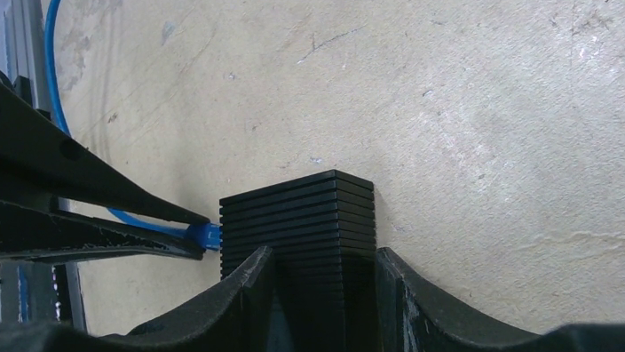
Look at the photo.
the blue plug at (205, 234) forward distance from tips along the gripper's pointing direction (inches): 1.8
side offset from the jaws to the blue plug at (205, 234) (inches): left 2.4
end effector to the switch at (301, 213) axial (inches): 0.7
